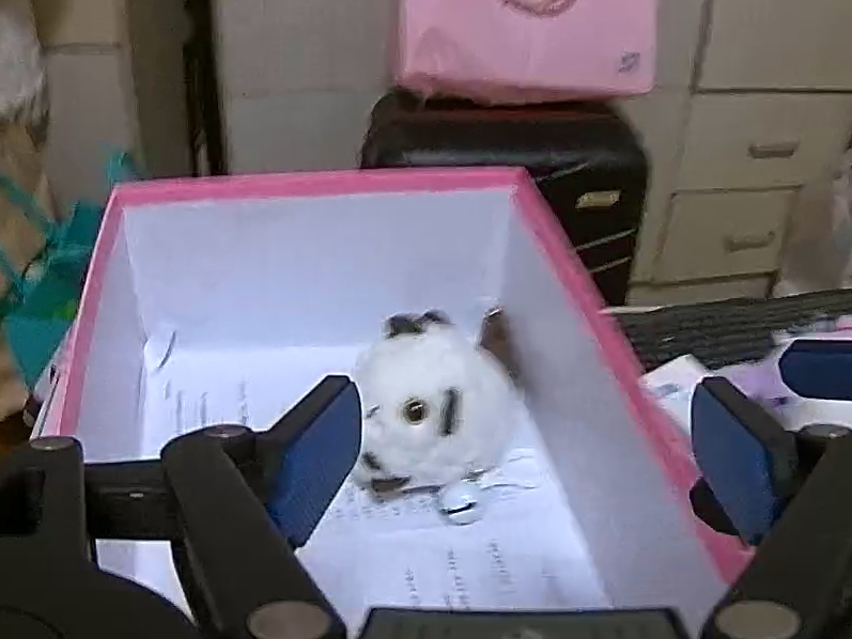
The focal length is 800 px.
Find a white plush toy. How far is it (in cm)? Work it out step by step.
Position in the image: (439, 402)
Edge pixels: (402, 488), (460, 332)
Apparent size = √((460 − 402)² + (488 − 332)²) = 166 px
Real size ≈ 7.4 cm
Distance = focal length × real size / apparent size = 800 × 7.4 / 166 = 35.7 cm
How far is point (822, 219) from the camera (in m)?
1.324
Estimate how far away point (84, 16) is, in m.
1.048
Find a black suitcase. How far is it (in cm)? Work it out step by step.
Position in the image: (582, 156)
Edge pixels: (406, 91), (641, 222)
Apparent size = √((641 − 406)² + (222 − 91)²) = 269 px
Real size ≈ 35.0 cm
Distance = focal length × real size / apparent size = 800 × 35.0 / 269 = 104.1 cm
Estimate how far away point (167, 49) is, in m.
1.211
